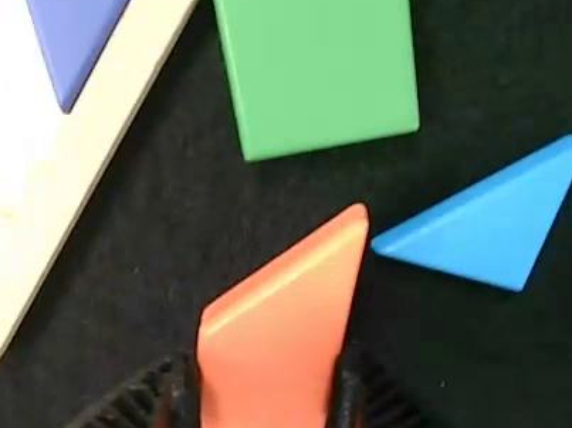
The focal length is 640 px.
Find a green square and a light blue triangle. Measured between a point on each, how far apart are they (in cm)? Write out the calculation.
Green square: at (318, 48), depth ≈ 12.1 cm
Light blue triangle: at (488, 227), depth ≈ 13.5 cm
Gap across the image ≈ 4.9 cm
Depth gap = 13.5 - 12.1 = 1.4 cm
Total distance = √(gap across the image² + depth gap²) = √(4.9² + 1.4²) = 5.1 cm
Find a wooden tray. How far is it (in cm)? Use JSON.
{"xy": [22, 275], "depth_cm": 13.9}
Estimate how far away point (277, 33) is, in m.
0.120
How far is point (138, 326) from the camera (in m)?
0.151
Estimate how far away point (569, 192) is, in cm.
14.1
